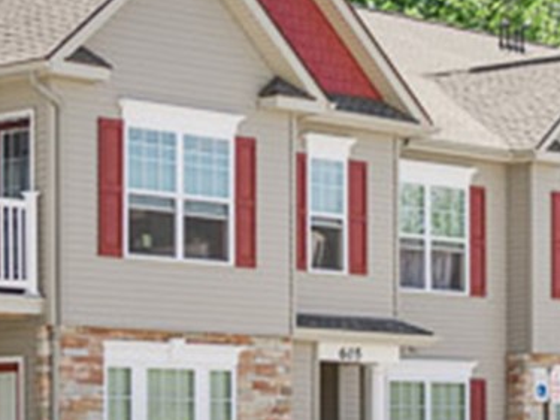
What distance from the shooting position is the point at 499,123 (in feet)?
130

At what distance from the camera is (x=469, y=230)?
39.1 meters

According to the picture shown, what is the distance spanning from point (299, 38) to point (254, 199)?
3.41 metres

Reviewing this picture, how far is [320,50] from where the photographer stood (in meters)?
35.6

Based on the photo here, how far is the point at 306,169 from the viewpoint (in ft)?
115

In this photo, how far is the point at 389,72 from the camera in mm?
35879

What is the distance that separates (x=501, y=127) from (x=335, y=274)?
5.50 m

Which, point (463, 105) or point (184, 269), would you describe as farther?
point (463, 105)

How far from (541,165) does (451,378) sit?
3812 millimetres

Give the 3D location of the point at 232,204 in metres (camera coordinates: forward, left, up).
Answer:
(32.56, 0.64, 0.08)

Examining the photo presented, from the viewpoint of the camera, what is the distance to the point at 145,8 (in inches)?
1244

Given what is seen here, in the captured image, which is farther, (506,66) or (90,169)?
(506,66)

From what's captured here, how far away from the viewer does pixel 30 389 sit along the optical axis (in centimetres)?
3035

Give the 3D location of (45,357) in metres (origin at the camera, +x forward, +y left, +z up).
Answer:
(30.13, 2.89, -1.82)

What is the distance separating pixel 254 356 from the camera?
32975 millimetres

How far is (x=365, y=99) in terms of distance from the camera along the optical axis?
118ft

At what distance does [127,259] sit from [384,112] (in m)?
6.21

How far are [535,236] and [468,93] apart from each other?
3.01m

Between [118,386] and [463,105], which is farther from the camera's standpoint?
[463,105]

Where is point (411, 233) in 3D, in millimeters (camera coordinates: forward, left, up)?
(38047, -2046, -372)

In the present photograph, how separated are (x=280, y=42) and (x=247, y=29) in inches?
19.1
